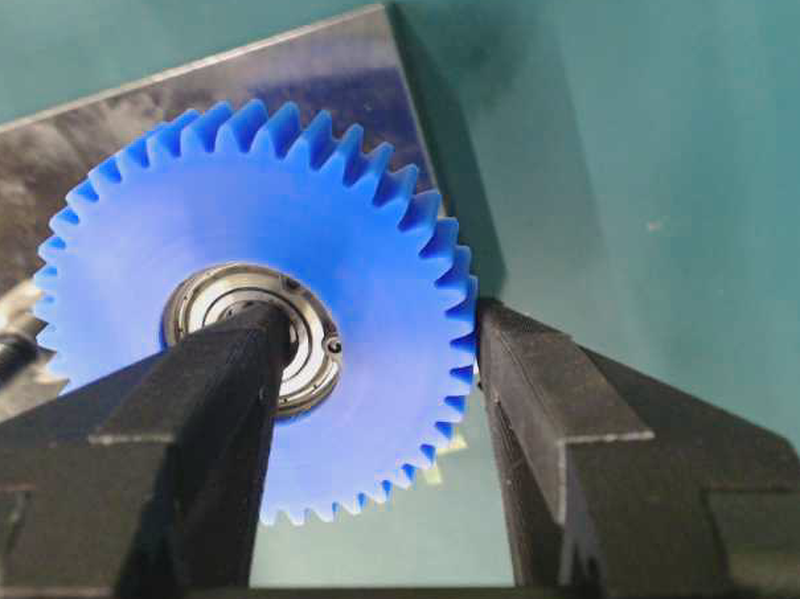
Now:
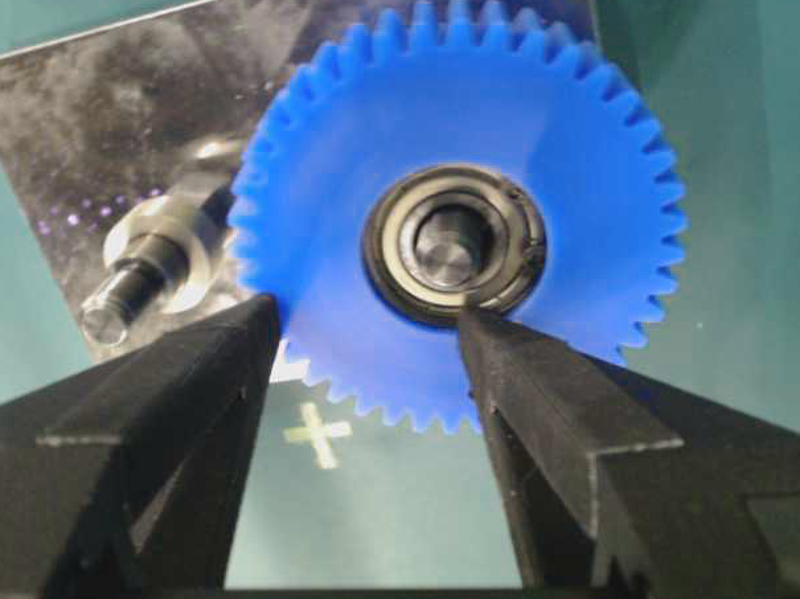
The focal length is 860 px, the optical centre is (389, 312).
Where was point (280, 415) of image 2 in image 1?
hidden
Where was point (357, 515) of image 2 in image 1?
[264, 576]
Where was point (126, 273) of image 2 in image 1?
[0, 346]
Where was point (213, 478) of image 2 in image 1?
on the gripper
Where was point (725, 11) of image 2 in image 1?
[538, 95]
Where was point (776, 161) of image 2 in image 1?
[603, 224]
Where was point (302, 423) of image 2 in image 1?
hidden
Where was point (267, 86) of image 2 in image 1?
hidden
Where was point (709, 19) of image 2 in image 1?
[525, 102]
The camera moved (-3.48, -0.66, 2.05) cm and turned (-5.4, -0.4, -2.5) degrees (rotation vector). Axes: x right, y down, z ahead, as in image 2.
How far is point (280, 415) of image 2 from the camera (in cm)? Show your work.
Same point in image 1: hidden, so can't triangulate
Estimated depth ≈ 27.8 cm
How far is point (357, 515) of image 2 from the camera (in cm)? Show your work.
Same point in image 1: (264, 576)
Lens distortion: small
Corrected for the turn = (264, 576) rotated by (5.4, 0.4, 2.5) degrees = (264, 484)
Disparity in x = 264 - 357 = -93 px
Pixels from centre = 264 - 389 = -125 px
Depth = (focal length · move right - pixels from centre · move ahead) / disparity = (860 · (-3.48) - (-125) · 2.05) / (-93) = (-2992.8 - (-256.25)) / (-93) = -2736.55 / (-93) = 29.4 cm
